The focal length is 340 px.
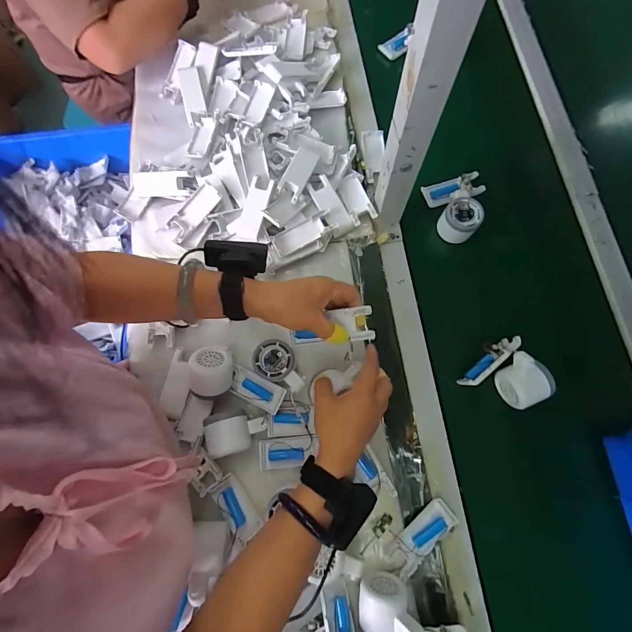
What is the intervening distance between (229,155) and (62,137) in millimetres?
426

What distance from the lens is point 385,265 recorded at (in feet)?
1.857

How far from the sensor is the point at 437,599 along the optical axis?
0.449 meters

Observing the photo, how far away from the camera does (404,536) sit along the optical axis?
1.473ft

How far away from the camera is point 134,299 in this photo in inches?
13.92

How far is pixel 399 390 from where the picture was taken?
52.3 centimetres

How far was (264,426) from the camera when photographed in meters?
0.475

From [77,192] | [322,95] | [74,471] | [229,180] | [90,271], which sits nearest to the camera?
[74,471]

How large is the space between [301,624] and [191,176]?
2.105 ft

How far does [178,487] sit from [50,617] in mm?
117

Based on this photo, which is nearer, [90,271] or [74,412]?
[74,412]

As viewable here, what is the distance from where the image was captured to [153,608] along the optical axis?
249 millimetres

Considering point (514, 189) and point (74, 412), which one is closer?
point (74, 412)

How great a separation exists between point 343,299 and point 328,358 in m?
0.124

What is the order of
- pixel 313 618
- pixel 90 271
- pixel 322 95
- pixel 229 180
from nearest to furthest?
pixel 90 271, pixel 313 618, pixel 229 180, pixel 322 95

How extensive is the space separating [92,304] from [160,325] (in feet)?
0.584

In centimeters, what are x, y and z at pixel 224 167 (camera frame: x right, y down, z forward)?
(-15.2, -24.7, 56.9)

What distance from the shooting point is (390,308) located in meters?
0.558

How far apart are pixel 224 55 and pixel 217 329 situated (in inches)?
19.51

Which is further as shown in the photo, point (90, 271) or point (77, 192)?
point (77, 192)

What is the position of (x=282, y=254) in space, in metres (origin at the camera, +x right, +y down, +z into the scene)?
(-0.053, -0.099, 0.547)

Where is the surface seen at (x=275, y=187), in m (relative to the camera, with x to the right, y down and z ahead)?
(-0.064, -0.202, 0.538)

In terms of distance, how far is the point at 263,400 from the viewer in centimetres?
49.0
